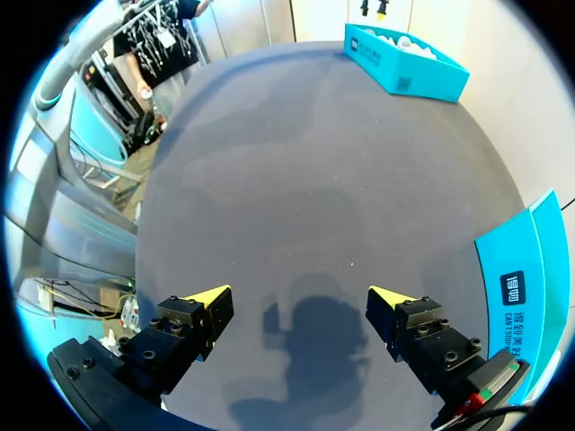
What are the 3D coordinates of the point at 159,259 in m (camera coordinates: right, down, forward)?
(-0.255, 0.071, 0.267)

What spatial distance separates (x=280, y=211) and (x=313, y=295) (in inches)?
5.12

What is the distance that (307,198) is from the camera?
28.5 centimetres

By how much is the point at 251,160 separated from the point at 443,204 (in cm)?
35.5

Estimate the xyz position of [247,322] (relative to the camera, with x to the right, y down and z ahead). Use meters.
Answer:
(-0.073, 0.141, 0.227)

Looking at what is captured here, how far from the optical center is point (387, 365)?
0.612ft

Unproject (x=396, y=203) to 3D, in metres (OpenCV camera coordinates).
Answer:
(0.152, -0.028, 0.271)

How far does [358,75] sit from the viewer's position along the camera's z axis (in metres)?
0.421

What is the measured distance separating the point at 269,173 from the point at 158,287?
0.939 feet

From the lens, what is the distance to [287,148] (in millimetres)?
325

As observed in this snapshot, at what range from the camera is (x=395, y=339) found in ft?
0.224

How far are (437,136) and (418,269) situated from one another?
12.29 inches

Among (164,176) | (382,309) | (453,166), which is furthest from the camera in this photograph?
(164,176)

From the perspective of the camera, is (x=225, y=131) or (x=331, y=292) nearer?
(x=331, y=292)

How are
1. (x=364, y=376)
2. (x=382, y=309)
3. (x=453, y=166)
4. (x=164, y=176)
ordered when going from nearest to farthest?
(x=382, y=309), (x=364, y=376), (x=453, y=166), (x=164, y=176)

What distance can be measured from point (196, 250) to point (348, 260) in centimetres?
23.3

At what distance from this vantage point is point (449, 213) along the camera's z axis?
256 millimetres

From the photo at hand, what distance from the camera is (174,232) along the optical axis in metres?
0.284

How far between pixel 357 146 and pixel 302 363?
1.180ft

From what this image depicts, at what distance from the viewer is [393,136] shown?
0.322 metres

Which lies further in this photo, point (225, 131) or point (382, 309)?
point (225, 131)

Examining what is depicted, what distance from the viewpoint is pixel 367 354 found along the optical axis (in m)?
0.198

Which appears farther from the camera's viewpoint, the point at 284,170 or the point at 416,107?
the point at 416,107
